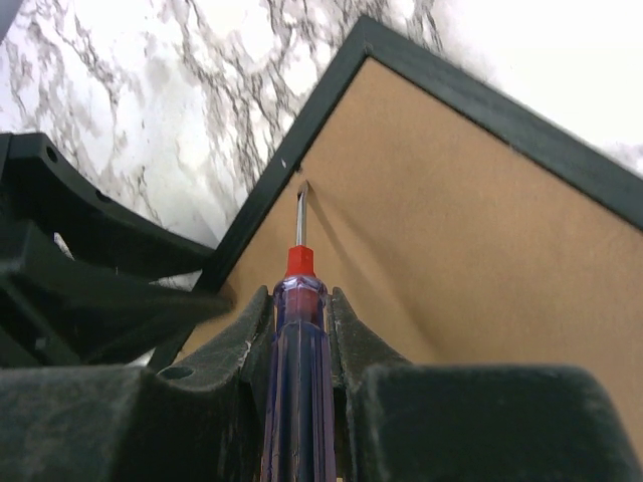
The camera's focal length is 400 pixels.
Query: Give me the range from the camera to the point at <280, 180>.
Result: 21.6 centimeters.
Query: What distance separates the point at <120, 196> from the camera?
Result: 31.1 centimeters.
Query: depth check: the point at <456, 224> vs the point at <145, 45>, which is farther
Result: The point at <145, 45>.
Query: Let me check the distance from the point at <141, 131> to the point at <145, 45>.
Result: 6.4 centimeters.
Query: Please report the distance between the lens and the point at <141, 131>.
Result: 29.8 centimeters.
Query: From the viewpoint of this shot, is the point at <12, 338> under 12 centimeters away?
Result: No.
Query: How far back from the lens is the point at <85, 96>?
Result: 33.1 centimeters.
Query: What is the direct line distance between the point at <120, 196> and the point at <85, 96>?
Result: 9.8 centimeters.
